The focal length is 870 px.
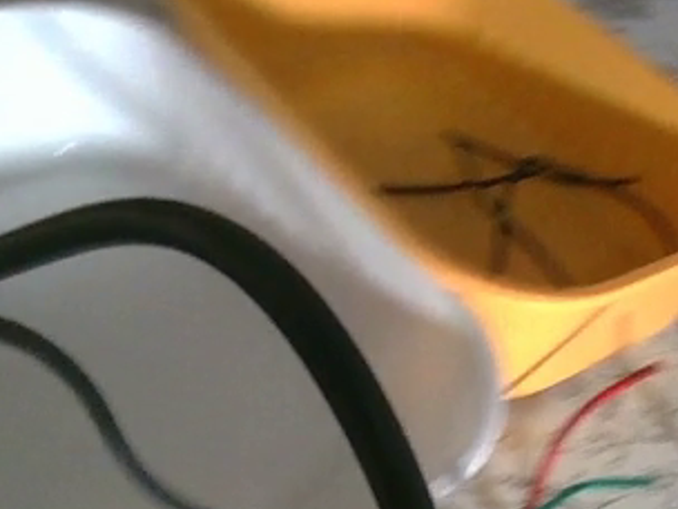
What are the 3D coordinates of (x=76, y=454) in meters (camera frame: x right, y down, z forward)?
(-0.079, 0.061, 0.273)

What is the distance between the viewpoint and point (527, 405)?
303 mm

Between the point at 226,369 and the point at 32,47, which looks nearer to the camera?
the point at 226,369

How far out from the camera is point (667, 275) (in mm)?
268

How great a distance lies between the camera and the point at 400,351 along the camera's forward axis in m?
0.263

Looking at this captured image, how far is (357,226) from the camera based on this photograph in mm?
267

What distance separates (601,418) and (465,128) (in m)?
0.170

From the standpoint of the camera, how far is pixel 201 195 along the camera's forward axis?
0.343m

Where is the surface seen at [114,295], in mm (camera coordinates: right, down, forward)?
(-78, 15, 321)

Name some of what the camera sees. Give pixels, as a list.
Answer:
- black cord [346, 389]

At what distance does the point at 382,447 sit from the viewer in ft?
0.196

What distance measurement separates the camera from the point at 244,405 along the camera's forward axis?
0.290 meters

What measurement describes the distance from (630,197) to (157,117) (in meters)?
0.199

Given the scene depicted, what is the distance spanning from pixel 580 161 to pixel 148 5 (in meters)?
0.236

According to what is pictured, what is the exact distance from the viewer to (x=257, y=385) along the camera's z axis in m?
0.296

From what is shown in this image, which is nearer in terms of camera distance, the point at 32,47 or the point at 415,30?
the point at 32,47

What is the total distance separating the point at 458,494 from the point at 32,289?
165mm
